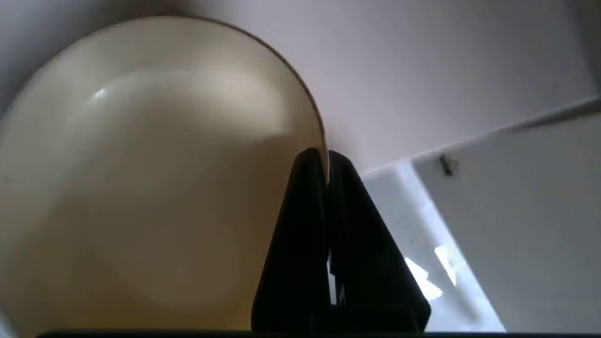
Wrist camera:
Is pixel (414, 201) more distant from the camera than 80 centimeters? no
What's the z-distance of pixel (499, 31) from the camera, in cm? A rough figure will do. Approximately 16 centimeters.
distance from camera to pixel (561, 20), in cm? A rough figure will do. The camera is 15 centimeters from pixel (561, 20).
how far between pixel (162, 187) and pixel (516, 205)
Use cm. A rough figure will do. It comes to 27 centimeters.
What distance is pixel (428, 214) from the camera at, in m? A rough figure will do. 0.54 meters.
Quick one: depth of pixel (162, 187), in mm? The camera is 158 millimeters from pixel (162, 187).
